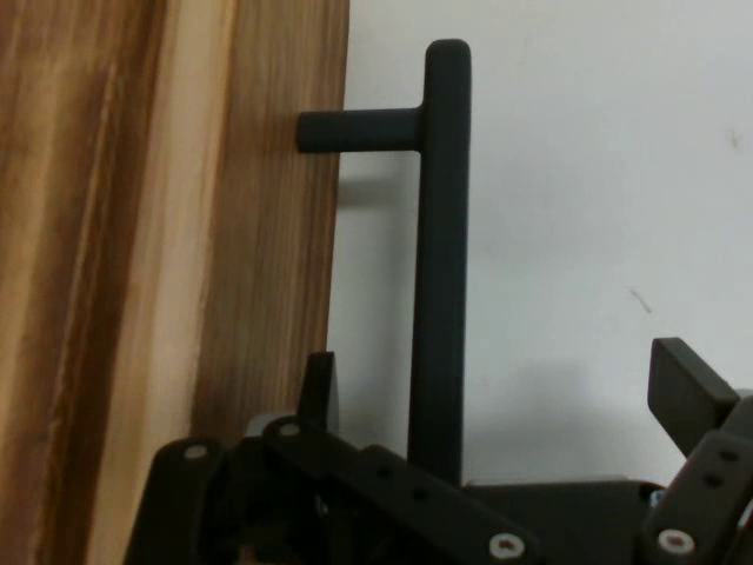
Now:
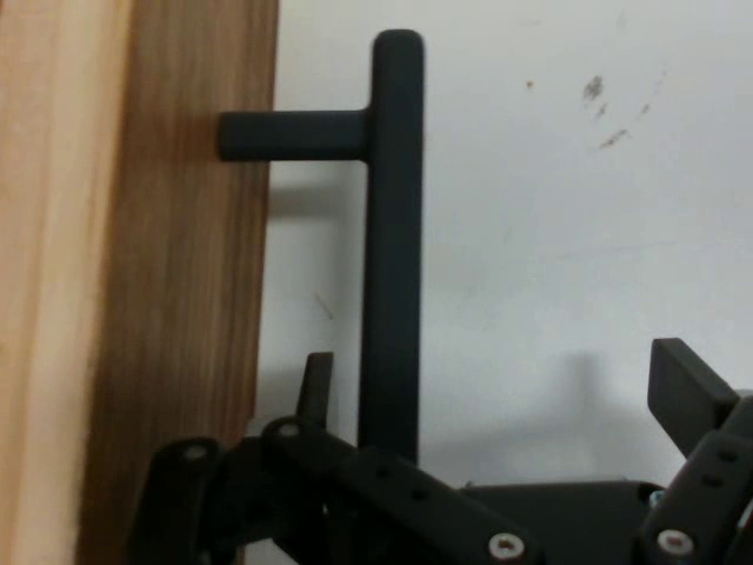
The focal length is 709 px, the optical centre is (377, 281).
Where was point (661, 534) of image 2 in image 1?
on the gripper
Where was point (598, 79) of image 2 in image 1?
out of view
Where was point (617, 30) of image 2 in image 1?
out of view
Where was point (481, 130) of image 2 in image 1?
out of view
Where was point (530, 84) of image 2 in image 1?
out of view
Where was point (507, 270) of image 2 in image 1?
out of view
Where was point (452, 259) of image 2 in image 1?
out of view
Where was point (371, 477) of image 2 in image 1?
on the gripper
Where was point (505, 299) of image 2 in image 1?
out of view
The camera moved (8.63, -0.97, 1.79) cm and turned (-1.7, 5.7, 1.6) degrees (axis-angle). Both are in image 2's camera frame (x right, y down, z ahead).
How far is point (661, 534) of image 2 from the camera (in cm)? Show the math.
Match in image 1: it moves with the camera, so can't triangulate
Estimated depth ≈ 9.4 cm
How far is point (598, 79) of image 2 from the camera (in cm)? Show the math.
Match in image 1: out of view, so can't triangulate
Estimated depth ≈ 24.6 cm
